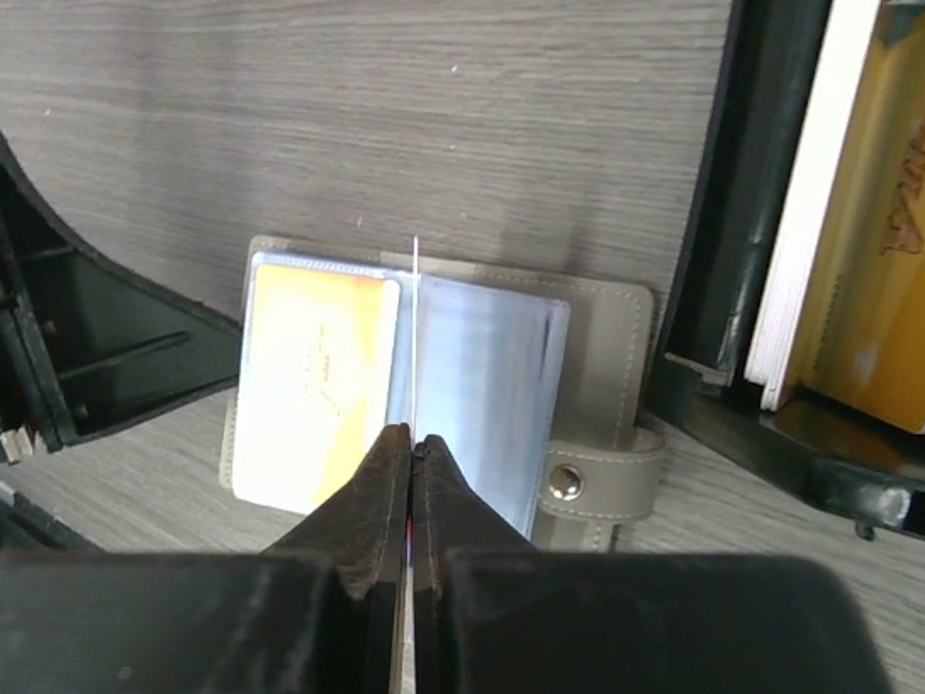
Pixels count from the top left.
1. If you stood beside the camera facing the same way as the lens, which side is the card holder at (603, 462) on, left or right?
right
2. If this photo were printed as a transparency, would the card holder at (603, 462) appear on the right or left when viewed face-down?
left
3. With x increasing rightward, is the step dx from the image centre to the yellow card at (321, 340) positive?
no
